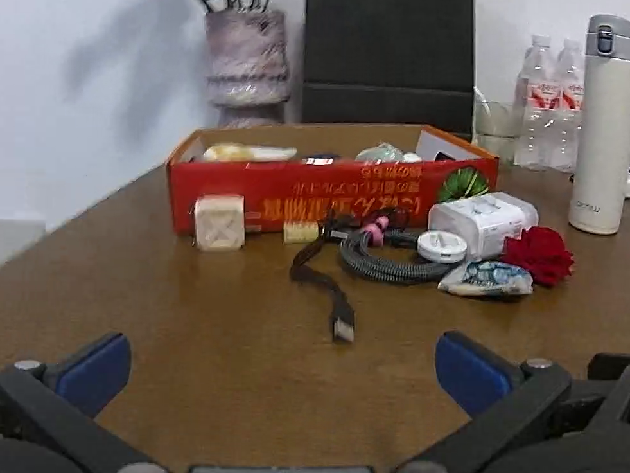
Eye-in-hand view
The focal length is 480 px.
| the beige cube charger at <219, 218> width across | 4 cm |
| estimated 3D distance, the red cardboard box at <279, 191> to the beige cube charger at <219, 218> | 6 cm |
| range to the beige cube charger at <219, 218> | 41 cm |
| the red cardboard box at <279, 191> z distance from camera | 44 cm |
